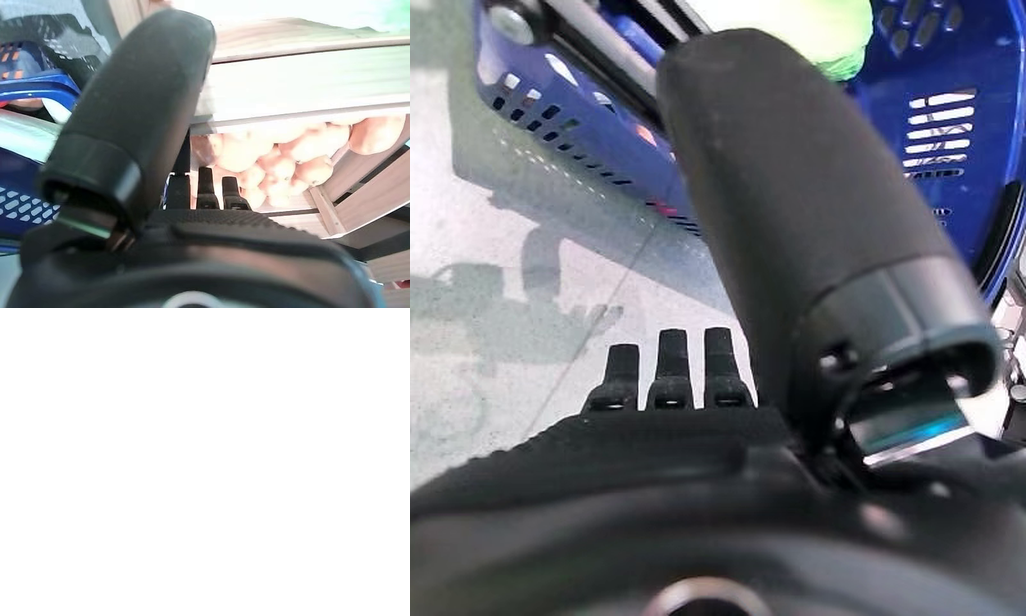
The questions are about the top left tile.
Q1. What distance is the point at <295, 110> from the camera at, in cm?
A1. 14.4cm.

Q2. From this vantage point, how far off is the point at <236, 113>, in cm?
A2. 14.5cm.

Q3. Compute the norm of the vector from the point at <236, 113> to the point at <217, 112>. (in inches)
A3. 0.5in.

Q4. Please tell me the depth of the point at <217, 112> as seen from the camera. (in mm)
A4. 146mm.

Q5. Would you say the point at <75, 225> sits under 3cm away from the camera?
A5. Nope.

